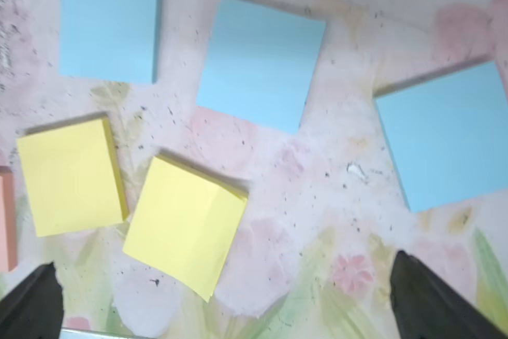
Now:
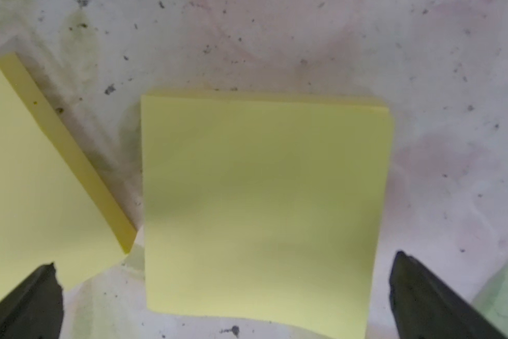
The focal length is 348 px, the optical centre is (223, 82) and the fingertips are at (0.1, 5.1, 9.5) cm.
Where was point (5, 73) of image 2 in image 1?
[103, 126]
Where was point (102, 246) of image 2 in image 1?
[113, 214]
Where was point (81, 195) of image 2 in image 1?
[113, 187]
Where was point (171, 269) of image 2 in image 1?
[139, 236]
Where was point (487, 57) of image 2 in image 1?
[295, 194]
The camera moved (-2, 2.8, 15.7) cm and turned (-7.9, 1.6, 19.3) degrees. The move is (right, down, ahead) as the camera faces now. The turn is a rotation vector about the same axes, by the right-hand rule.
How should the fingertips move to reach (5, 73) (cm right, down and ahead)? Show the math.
Same point in image 1: (103, 126)
Lens distortion: small
Corrected for the turn = (103, 126) rotated by (7.9, -1.6, -19.3) degrees = (107, 117)
Parallax in x = 107 - 5 = 102 px
Pixels from centre = 107 - 223 = -116 px
Depth = (focal length * move right - pixels from centre * move ahead) / parallax = (348 * (-2) - (-116) * 15.7) / 102 = (-696 - (-1821.2)) / 102 = 1125.2 / 102 = 11.0 cm
Right of the camera = (x - centre x) * depth / focal length = (5 - 223) * 11.0 / 348 = -6.9 cm
Down from the camera = (y - centre y) * depth / focal length = (73 - 82) * 11.0 / 348 = -0.3 cm
From the fingertips = (right, down, depth) - fingertips = (-6.9, -0.3, 11.0) - (0.1, 5.1, 9.5) = (-7.0, -5.4, 1.5) cm
If I closed now, would that point be between the fingertips? no
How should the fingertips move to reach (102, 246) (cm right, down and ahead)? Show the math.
Same point in image 1: (113, 214)
Lens distortion: small, but non-square pixels can throw off triangulation
Depth by eye ~ 12.4 cm
Right of the camera ~ -4.3 cm
Down from the camera ~ 5.5 cm
From the fingertips = (right, down, depth) - fingertips = (-4.3, 5.5, 12.4) - (0.1, 5.1, 9.5) = (-4.4, 0.4, 2.9) cm
If I closed now, would that point be between the fingertips? no
